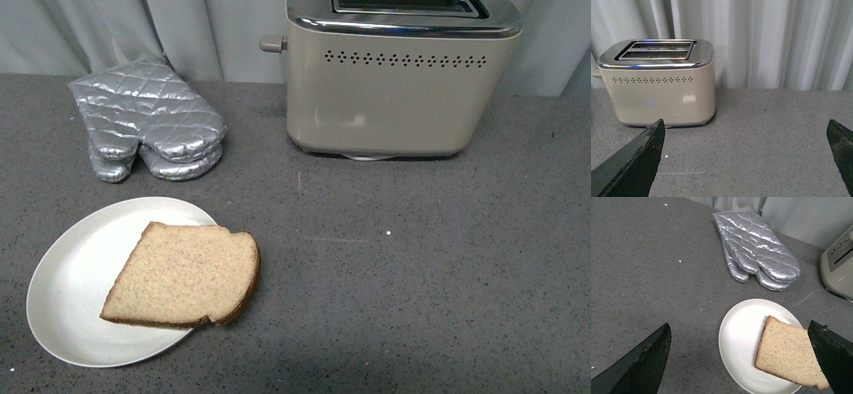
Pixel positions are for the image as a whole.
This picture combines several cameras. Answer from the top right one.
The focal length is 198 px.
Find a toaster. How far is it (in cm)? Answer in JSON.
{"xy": [661, 83], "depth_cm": 41.6}
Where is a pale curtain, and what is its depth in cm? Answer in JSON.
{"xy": [790, 18], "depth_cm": 55.5}
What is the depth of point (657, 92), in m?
0.429
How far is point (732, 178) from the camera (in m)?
0.378
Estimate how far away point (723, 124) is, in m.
0.508
